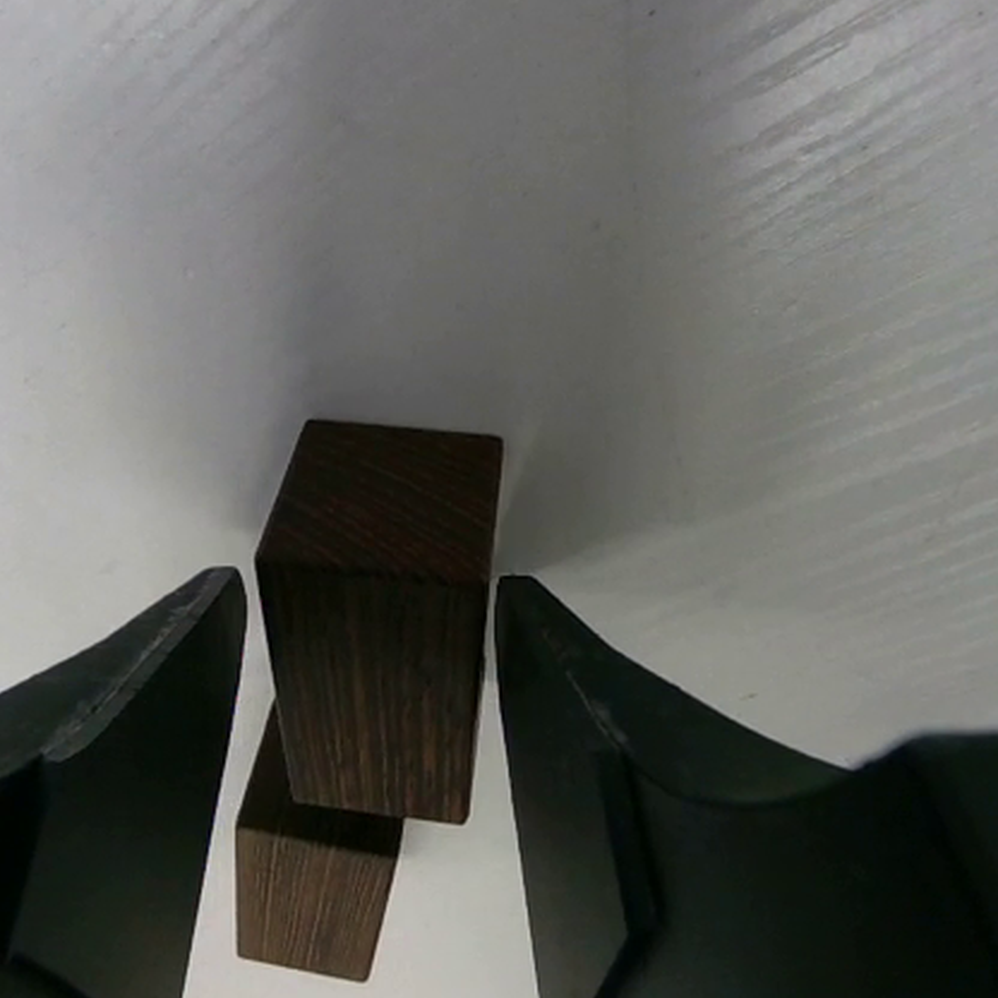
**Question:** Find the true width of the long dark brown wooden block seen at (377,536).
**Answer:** roughly 31 mm

